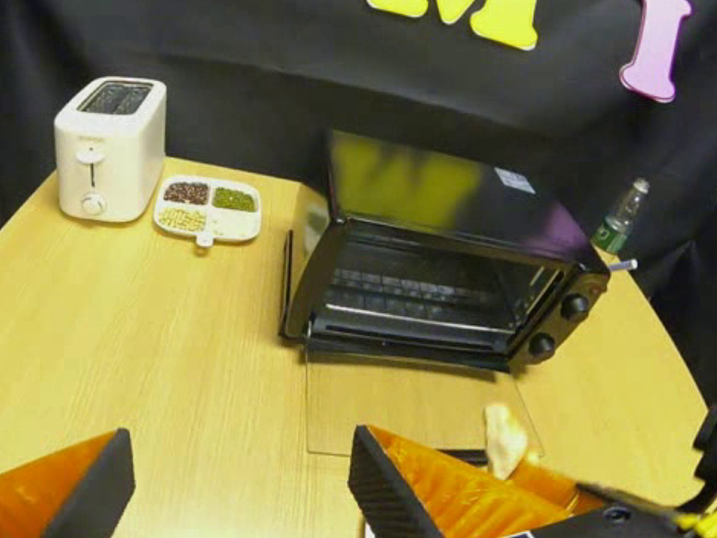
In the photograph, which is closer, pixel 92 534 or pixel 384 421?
pixel 92 534

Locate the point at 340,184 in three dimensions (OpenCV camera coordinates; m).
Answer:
(-0.016, -0.091, 0.459)

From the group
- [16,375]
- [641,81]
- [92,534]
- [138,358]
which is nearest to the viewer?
[92,534]

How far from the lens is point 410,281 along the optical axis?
0.590 m

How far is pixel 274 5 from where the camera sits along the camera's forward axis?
720 mm

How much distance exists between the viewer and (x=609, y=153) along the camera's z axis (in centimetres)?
98.3

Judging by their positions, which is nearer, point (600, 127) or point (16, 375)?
point (16, 375)

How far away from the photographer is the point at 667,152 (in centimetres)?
98.0

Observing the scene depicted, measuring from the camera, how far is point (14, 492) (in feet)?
0.285

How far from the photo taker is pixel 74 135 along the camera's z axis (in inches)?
18.68

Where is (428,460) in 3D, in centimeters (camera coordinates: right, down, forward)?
(2.3, 6.2, 13.1)

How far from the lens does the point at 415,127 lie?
90.6 centimetres

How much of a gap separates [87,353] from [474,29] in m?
0.881

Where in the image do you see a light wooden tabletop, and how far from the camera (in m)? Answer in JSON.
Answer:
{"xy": [138, 361], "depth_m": 0.439}

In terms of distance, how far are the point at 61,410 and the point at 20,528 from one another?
353 mm

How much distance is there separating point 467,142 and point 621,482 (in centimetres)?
74.4

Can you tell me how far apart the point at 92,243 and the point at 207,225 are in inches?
6.15

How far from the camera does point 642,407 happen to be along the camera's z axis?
0.589 m
